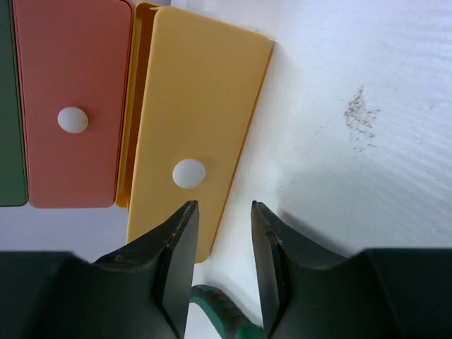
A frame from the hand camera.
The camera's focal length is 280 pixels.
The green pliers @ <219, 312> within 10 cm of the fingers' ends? Yep.
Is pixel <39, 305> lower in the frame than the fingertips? Yep.
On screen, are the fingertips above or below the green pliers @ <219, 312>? Above.
